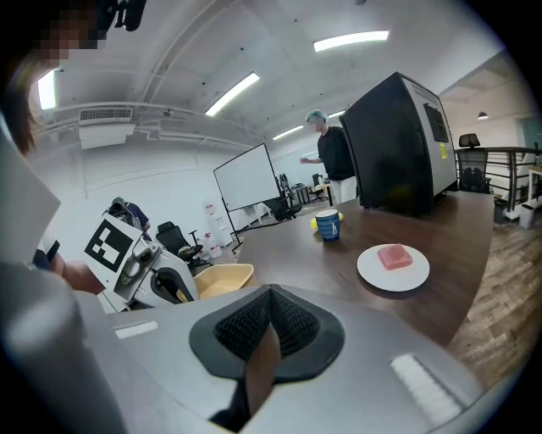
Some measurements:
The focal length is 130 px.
The container at pixel (223,277) — depth? Round it. Reply in plain English.

Along the camera's viewing axis, the container at pixel (223,277) is 27cm out.

What distance separates the spot at (312,233) from the camera? Round it. Reply in plain English.

The spot at (312,233) has a depth from the camera of 52cm.

How far away from the viewer does the spot at (182,293) sit? Round it. Reply in plain English.

The distance from the camera to the spot at (182,293) is 18cm.

What distance is the spot at (284,254) from the camera at? Round it. Reply in plain English.

The scene depth at the spot at (284,254) is 43cm.

Which object lies further away from the lens, the spot at (262,180) or the spot at (322,286)? Reply in plain English.

Comparing the spot at (262,180) with the spot at (322,286), the object at greater depth is the spot at (262,180).

